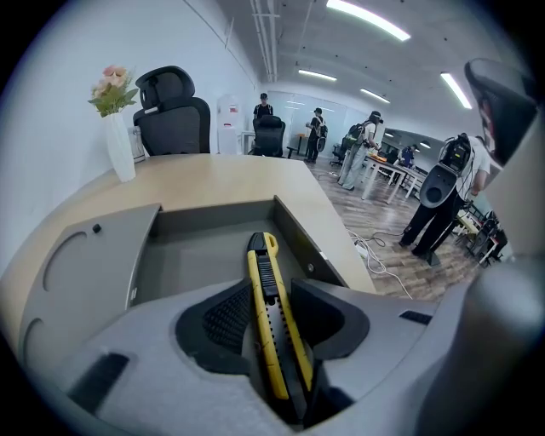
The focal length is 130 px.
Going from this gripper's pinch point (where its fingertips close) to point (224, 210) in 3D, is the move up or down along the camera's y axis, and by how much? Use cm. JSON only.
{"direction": "up", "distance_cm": 5.8}

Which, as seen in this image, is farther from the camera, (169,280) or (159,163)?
(159,163)

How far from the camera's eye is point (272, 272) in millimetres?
113

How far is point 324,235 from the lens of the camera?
0.583 ft

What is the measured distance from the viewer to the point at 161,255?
4.31 inches

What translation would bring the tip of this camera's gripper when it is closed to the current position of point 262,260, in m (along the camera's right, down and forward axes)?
(-0.017, -0.009, 0.011)

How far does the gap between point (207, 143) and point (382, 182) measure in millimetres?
4750

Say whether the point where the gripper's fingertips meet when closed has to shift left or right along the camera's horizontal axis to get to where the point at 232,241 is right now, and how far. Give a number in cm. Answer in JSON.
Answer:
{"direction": "left", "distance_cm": 5.4}

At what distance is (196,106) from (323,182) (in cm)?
253.1

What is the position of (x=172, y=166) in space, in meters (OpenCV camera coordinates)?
(-0.357, -0.173, 0.374)

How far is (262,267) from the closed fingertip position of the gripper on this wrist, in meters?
0.018

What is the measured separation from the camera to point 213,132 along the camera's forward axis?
4.880 ft

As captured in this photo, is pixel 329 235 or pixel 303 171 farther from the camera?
pixel 303 171

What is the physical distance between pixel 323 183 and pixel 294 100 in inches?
144.35

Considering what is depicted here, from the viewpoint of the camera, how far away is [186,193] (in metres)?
0.234

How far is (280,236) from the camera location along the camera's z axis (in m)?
0.160

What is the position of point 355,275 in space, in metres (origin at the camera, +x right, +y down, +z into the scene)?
(0.097, 0.071, 0.125)

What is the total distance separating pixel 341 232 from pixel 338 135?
5546mm

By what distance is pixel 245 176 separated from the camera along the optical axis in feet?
1.087

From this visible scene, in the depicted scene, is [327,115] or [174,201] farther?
[327,115]

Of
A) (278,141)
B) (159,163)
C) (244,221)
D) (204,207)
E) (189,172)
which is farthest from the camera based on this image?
(278,141)

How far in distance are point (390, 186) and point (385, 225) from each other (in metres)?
2.758

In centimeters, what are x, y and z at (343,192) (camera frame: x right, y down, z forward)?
(135.6, -42.9, 222.6)

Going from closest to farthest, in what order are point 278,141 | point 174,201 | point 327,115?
point 174,201
point 278,141
point 327,115

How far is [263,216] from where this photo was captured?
0.562 feet

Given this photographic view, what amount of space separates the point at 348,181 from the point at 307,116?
3.412 m

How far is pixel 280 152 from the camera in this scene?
2.026 meters
